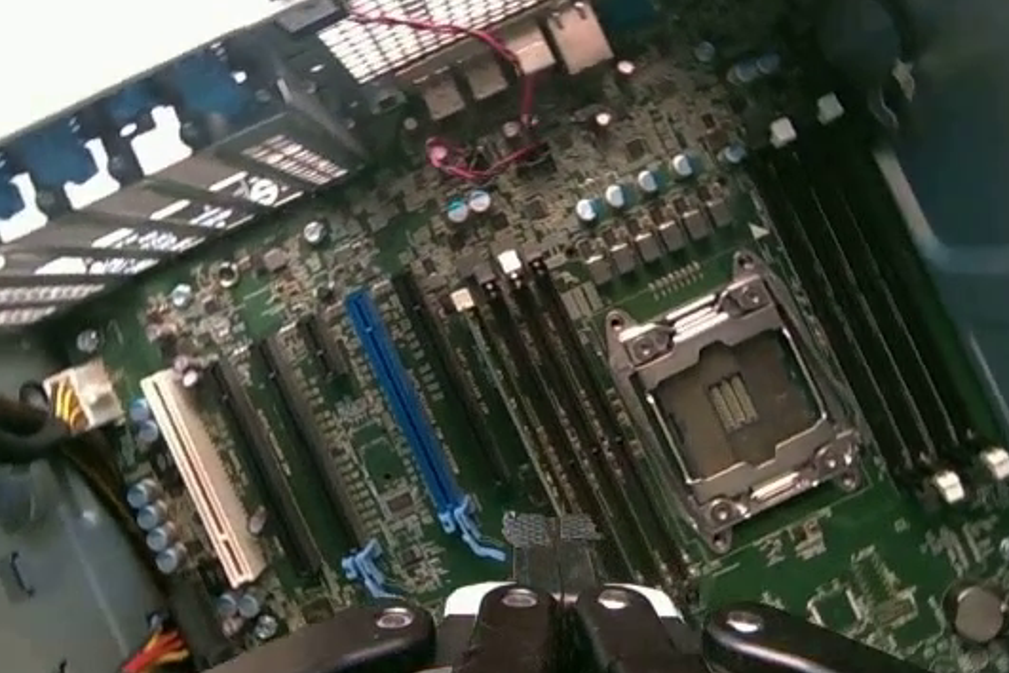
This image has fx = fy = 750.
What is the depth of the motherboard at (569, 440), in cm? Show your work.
True size ≈ 30.7 cm
Opposite edges: (212, 606), (926, 276)
Apparent size = sqrt((926 - 212)^2 + (606 - 276)^2) = 787 px
Depth = focal length * true size / apparent size = 750 * 30.7 / 787 = 29.3 cm
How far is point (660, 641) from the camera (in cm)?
8.6
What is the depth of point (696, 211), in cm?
29.0
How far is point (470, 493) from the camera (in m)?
0.294
